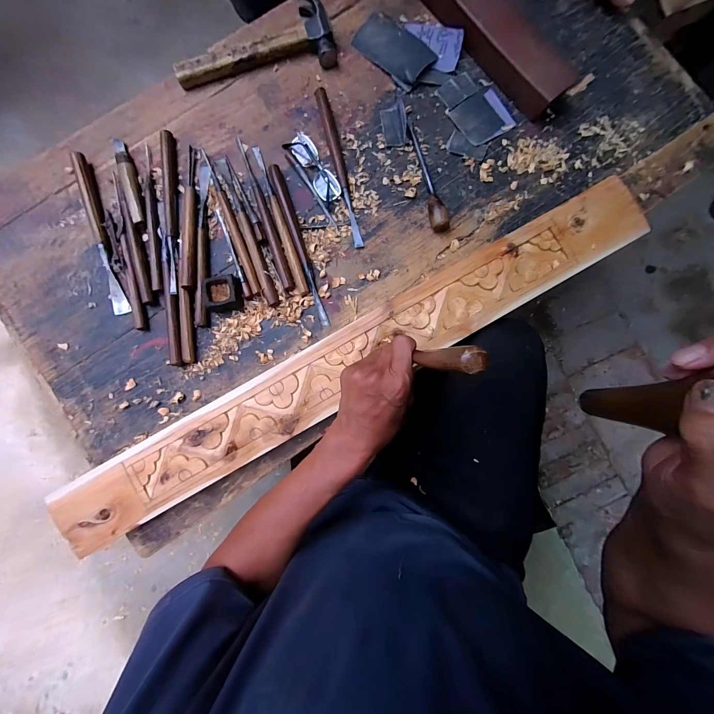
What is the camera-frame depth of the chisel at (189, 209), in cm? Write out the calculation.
Edge pixels: (191, 146), (187, 290)
Actual size parallel to the image plane ≈ 21.7 cm
Apparent size = √((191 − 187)² + (290 − 146)²) = 144 px
Focal length ≈ 310 px
Distance from the camera = focal length × actual size ÷ apparent size = 310 × 21.7 ÷ 144 = 46.7 cm
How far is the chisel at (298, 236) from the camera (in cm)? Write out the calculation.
Edge pixels: (271, 164), (329, 325)
Actual size parallel to the image plane ≈ 25.8 cm
Apparent size = √((329 − 271)² + (325 − 164)²) = 171 px
Distance from the camera = focal length × actual size ÷ apparent size = 310 × 25.8 ÷ 171 = 46.8 cm
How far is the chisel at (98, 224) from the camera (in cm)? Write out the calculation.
Edge pixels: (78, 151), (123, 314)
Actual size parallel to the image plane ≈ 25.6 cm
Apparent size = √((123 − 78)² + (314 − 151)²) = 169 px
Distance from the camera = focal length × actual size ÷ apparent size = 310 × 25.6 ÷ 169 = 47.0 cm
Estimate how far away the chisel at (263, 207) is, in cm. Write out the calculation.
Edge pixels: (240, 140), (289, 291)
Actual size parallel to the image plane ≈ 23.8 cm
Apparent size = √((289 − 240)² + (291 − 140)²) = 159 px
Distance from the camera = focal length × actual size ÷ apparent size = 310 × 23.8 ÷ 159 = 46.4 cm
